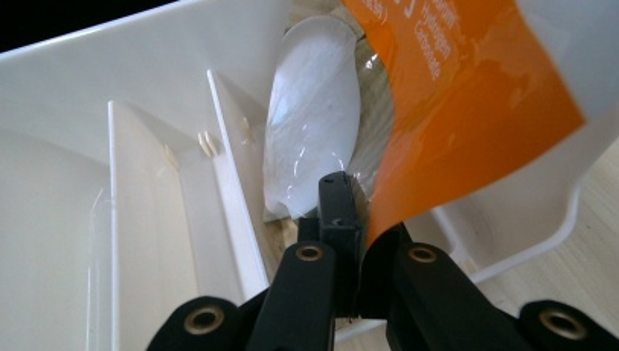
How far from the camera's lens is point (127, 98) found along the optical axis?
168mm

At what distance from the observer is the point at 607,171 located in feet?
0.59

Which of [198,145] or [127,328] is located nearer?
[127,328]

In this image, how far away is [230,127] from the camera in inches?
5.97

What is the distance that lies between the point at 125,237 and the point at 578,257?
0.669ft

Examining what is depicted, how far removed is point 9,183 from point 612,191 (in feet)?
1.00

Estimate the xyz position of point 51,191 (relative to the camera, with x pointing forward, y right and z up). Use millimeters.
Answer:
(176, -137, -8)

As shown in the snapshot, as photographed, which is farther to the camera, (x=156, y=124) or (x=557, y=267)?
(x=156, y=124)

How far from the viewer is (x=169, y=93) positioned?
0.17 meters

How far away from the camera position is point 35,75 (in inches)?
5.76

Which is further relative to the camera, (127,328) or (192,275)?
(192,275)

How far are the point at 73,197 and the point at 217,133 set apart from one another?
0.09 m

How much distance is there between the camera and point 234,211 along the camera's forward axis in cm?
19.1

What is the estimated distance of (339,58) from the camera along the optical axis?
4.53 inches

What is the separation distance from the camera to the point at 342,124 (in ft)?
0.36

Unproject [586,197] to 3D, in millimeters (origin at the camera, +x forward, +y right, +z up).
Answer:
(174, 148, -12)

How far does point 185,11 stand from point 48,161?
109mm

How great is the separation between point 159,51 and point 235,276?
117 mm

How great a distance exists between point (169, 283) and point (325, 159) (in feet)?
0.34

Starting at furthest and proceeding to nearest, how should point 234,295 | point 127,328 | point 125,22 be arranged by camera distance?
point 234,295 → point 125,22 → point 127,328

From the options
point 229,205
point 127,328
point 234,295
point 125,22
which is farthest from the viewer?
point 229,205

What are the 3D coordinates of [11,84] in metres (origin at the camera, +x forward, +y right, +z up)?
(0.146, -0.130, 0.040)

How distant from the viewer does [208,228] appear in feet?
0.62
